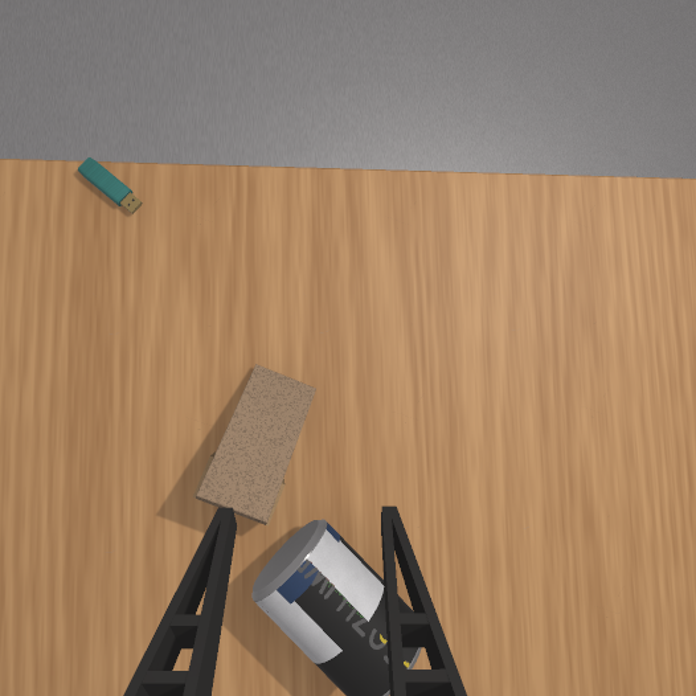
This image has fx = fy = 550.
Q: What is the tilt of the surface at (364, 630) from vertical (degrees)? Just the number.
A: 77
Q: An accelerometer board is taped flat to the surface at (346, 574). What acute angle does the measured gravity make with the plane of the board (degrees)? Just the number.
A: 50
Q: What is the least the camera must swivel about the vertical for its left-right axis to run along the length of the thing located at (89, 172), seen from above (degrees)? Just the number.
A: 39
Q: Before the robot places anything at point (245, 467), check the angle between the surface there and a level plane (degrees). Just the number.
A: 25
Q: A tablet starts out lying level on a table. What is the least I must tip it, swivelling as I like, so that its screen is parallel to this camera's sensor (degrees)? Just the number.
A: 10
